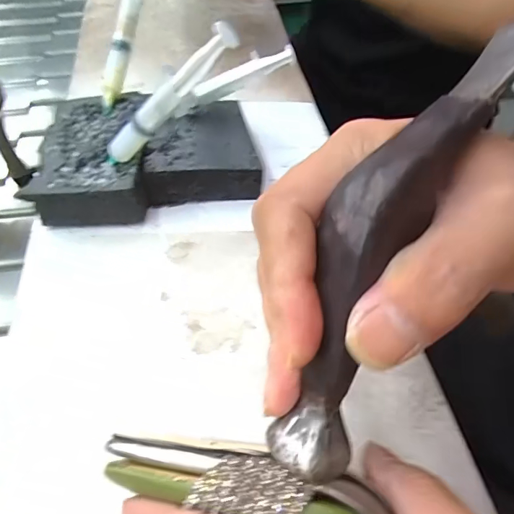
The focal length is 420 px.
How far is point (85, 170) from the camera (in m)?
0.319
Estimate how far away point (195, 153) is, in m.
0.324
